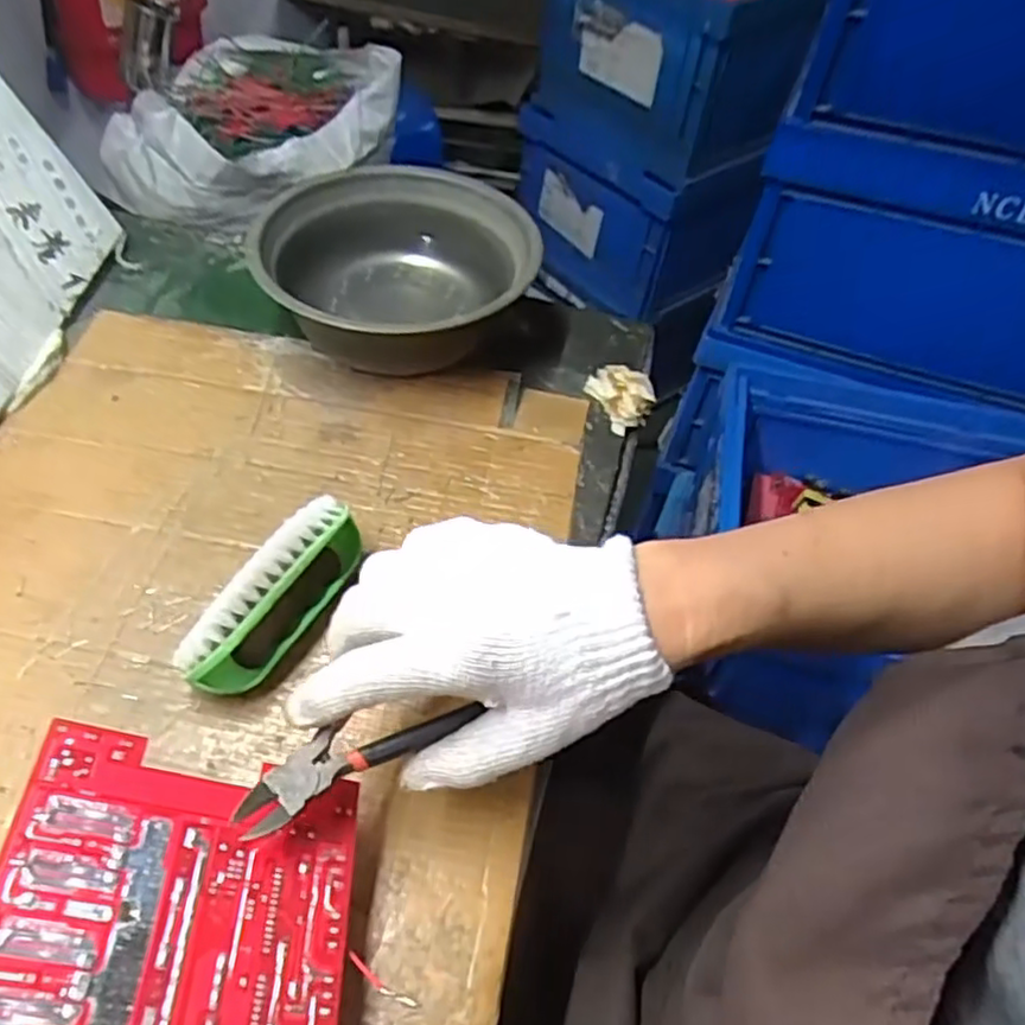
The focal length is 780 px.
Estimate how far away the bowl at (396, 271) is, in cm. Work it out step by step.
Edge pixels: (247, 260), (542, 260)
Real span across the view: about 20.6 cm
Span in the image = 542 - 247 = 295 px
Depth = focal length * real span / span in the image = 780 * 20.6 / 295 = 54.5 cm
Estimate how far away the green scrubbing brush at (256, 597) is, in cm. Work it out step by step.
Edge pixels: (350, 510), (194, 689)
Real span across the view: about 12.2 cm
Span in the image = sqrt((350 - 194)^2 + (689 - 510)^2) = 237 px
Depth = focal length * real span / span in the image = 780 * 12.2 / 237 = 40.2 cm
